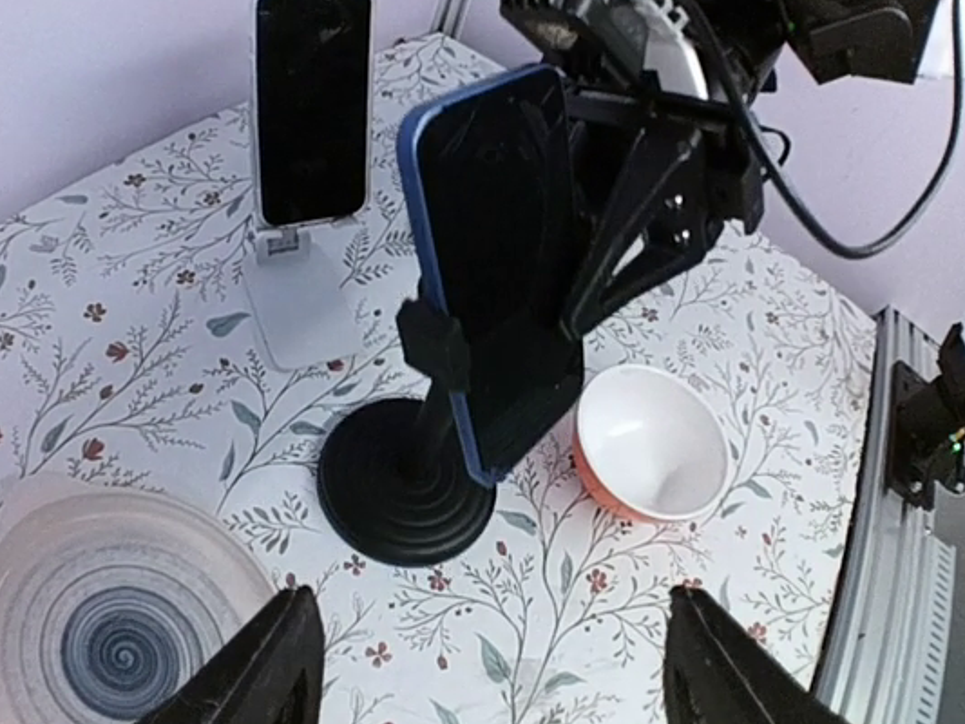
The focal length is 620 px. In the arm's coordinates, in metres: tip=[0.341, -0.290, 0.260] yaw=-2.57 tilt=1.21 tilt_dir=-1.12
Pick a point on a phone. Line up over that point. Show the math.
Phone: pixel (312, 28)
Where the gripper would land: (351, 716)
Offset right in the picture ≈ -0.090 m
Offset up in the picture ≈ 0.305 m
Picture right, in the arm's axes = (cos(yaw), sin(yaw)) = (cos(-2.57), sin(-2.57)) = (-0.841, -0.541)
Picture up, in the arm's axes = (-sin(yaw), cos(yaw)) = (0.541, -0.841)
Move = offset right × picture right + offset up × picture up = -0.090 × (-0.841, -0.541) + 0.305 × (0.541, -0.841) = (0.241, -0.208) m
Goal = tip + move = (0.341, -0.290) + (0.241, -0.208) = (0.582, -0.498) m
Distance to move = √(0.241² + (-0.208)²) = 0.318 m
Already lined up (within 0.02 m)? 0.318 ≥ 0.02, so no
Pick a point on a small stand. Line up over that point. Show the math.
Small stand: pixel (305, 321)
Where the gripper would land: (351, 716)
Offset right in the picture ≈ -0.062 m
Offset up in the picture ≈ 0.254 m
Picture right, in the arm's axes = (cos(yaw), sin(yaw)) = (cos(-2.57), sin(-2.57)) = (-0.841, -0.541)
Picture up, in the arm's axes = (-sin(yaw), cos(yaw)) = (0.541, -0.841)
Move = offset right × picture right + offset up × picture up = -0.062 × (-0.841, -0.541) + 0.254 × (0.541, -0.841) = (0.190, -0.180) m
Goal = tip + move = (0.341, -0.290) + (0.190, -0.180) = (0.531, -0.470) m
Distance to move = √(0.190² + (-0.180)²) = 0.262 m
Already lined up (within 0.02 m)? 0.262 ≥ 0.02, so no
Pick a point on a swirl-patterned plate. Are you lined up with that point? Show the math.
Swirl-patterned plate: pixel (111, 592)
Where the gripper would land: (351, 716)
Offset right in the picture ≈ -0.138 m
Offset up in the picture ≈ 0.041 m
Picture right, in the arm's axes = (cos(yaw), sin(yaw)) = (cos(-2.57), sin(-2.57)) = (-0.841, -0.541)
Picture up, in the arm's axes = (-sin(yaw), cos(yaw)) = (0.541, -0.841)
Move = offset right × picture right + offset up × picture up = -0.138 × (-0.841, -0.541) + 0.041 × (0.541, -0.841) = (0.138, 0.040) m
Goal = tip + move = (0.341, -0.290) + (0.138, 0.040) = (0.479, -0.250) m
Distance to move = √(0.138² + 0.040²) = 0.144 m
Lined up (within 0.02 m)? 0.144 ≥ 0.02, so no
